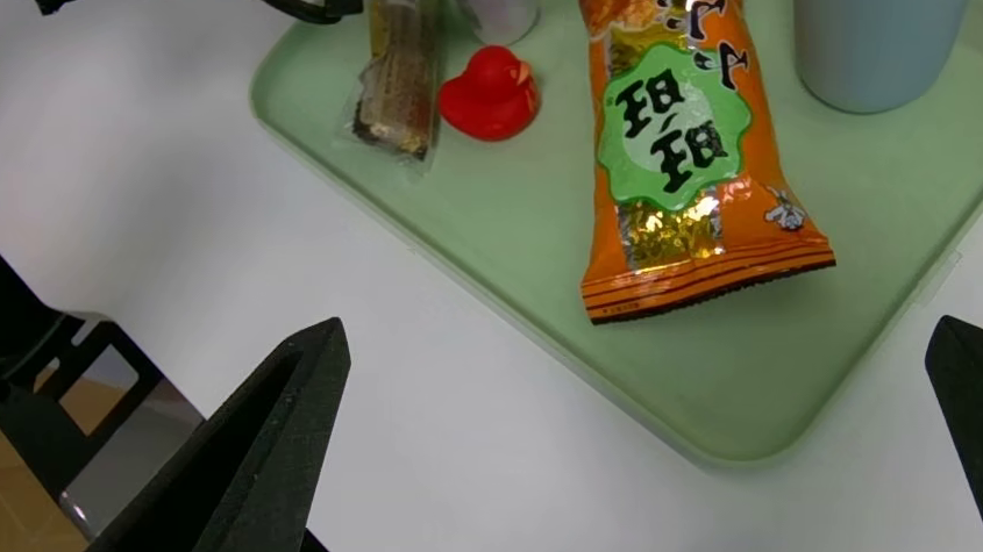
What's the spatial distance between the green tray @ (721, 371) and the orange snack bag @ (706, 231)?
Approximately 6.1 cm

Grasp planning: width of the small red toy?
Approximately 4.7 cm

